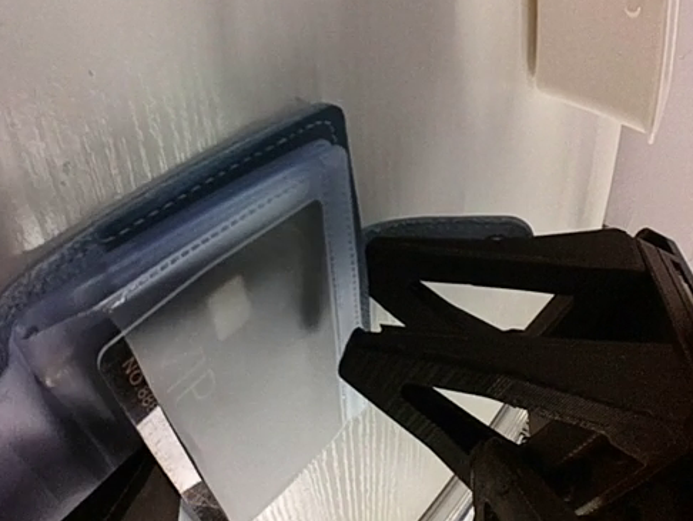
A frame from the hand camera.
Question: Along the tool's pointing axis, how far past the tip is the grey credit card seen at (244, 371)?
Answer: 1.5cm

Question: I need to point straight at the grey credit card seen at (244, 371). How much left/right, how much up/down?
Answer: left by 1.7cm, then up by 1.5cm

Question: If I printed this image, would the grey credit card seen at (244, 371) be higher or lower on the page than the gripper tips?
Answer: higher

